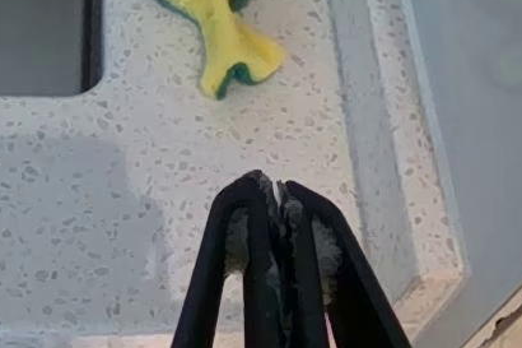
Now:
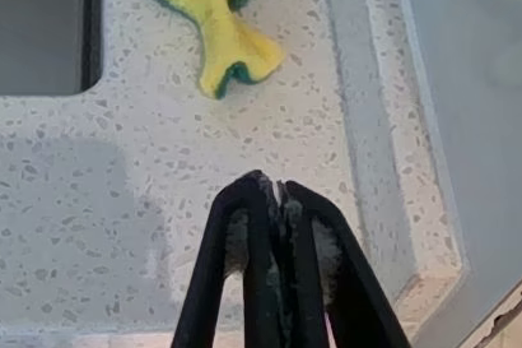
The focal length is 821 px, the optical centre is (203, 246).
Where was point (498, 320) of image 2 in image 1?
[500, 323]
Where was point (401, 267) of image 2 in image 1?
[402, 268]
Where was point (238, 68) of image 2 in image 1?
[239, 69]
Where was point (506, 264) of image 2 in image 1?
[507, 266]
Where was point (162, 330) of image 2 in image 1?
[162, 332]
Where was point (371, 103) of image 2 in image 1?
[372, 105]
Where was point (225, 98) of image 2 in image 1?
[227, 99]
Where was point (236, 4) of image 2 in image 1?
[237, 5]
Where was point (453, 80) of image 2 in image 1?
[455, 82]
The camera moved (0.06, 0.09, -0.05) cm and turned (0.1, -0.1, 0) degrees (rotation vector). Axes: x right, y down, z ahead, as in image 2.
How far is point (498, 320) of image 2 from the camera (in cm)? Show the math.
Match in image 1: (500, 323)
Lens distortion: small
Without the rotation = (500, 323) rotated by (-0.1, 0.1, 0) degrees = (502, 324)
Parallax in x = 502 − 498 = 4 px, too small to triangulate
Depth ≈ 26.0 cm
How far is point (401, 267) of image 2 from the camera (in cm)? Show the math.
Match in image 1: (402, 268)
Lens distortion: small
Without the rotation = (402, 268) rotated by (-0.1, 0.1, 0) degrees = (404, 269)
Parallax in x = 404 − 401 = 3 px, too small to triangulate
Depth ≈ 28.6 cm
